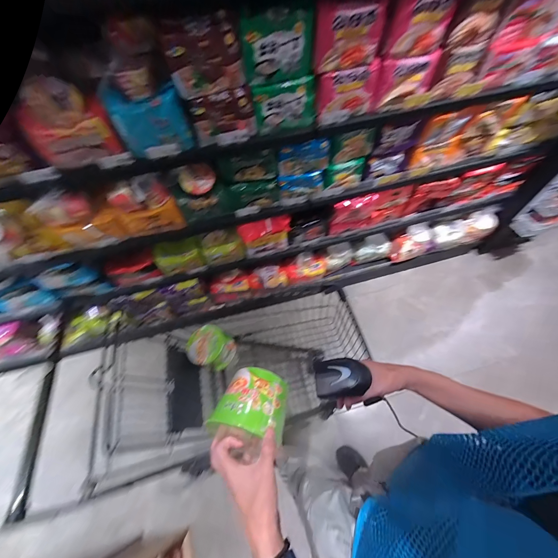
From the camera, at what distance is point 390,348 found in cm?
144.6

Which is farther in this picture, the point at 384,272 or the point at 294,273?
the point at 384,272

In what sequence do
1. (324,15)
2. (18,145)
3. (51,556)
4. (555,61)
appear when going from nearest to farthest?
(324,15) → (18,145) → (555,61) → (51,556)

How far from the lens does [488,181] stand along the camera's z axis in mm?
1219

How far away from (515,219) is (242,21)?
65.73 inches

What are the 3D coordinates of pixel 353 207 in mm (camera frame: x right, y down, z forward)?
(320, -307, 1122)

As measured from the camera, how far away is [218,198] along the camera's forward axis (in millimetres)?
965

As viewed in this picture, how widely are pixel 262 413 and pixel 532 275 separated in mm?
1963

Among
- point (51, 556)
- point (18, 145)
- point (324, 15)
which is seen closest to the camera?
point (324, 15)

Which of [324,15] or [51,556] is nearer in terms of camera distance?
[324,15]

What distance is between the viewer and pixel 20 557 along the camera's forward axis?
117.4 centimetres

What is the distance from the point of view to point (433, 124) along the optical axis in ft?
2.93

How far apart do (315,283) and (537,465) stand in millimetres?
1325

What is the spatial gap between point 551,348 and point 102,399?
1.90 metres

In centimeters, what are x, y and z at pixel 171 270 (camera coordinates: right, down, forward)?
(-49.5, -3.9, 120.3)

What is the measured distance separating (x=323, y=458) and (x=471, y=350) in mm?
956

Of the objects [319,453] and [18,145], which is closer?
[18,145]

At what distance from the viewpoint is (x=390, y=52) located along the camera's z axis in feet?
2.27

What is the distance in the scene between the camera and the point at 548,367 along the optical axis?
1.25 metres

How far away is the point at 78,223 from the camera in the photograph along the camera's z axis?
86.0 centimetres

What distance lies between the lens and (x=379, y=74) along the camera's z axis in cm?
74.6

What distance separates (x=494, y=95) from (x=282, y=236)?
87.9 cm

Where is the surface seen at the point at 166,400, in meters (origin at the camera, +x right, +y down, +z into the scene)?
(-0.335, 0.362, 0.781)
